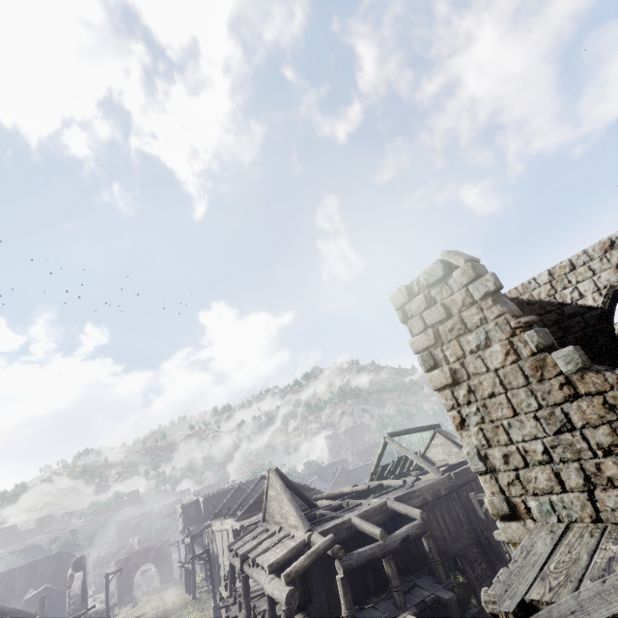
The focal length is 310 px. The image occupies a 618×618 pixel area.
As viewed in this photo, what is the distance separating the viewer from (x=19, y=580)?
4128cm

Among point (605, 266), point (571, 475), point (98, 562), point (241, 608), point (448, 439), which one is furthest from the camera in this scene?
point (98, 562)

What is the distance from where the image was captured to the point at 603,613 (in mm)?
2943

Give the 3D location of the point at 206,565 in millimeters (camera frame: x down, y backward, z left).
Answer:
(28235, -34031, 11326)

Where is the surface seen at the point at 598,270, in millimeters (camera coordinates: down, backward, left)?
(-1086, -8797, -8233)

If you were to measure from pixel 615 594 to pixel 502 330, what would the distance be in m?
3.60

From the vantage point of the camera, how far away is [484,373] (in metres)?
5.92

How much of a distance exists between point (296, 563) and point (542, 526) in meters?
10.4

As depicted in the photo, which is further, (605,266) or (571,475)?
(605,266)

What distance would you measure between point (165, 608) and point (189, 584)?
270 cm

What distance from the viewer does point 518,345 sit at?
548cm

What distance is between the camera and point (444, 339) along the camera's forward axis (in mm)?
6547

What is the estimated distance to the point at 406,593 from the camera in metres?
13.3

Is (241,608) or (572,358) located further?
(241,608)

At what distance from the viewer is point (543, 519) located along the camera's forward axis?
5.16 metres

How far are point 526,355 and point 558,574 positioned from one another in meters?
3.00

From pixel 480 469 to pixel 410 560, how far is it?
43.6 ft

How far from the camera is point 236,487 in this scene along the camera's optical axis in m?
40.6

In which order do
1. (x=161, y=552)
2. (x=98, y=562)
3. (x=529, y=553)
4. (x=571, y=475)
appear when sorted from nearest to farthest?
(x=529, y=553) < (x=571, y=475) < (x=161, y=552) < (x=98, y=562)

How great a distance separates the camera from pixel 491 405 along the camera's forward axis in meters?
5.81

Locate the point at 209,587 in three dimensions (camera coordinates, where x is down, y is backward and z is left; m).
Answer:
(27.41, -30.41, 9.83)

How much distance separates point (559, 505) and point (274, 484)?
54.9ft

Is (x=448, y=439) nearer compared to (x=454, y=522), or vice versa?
(x=454, y=522)
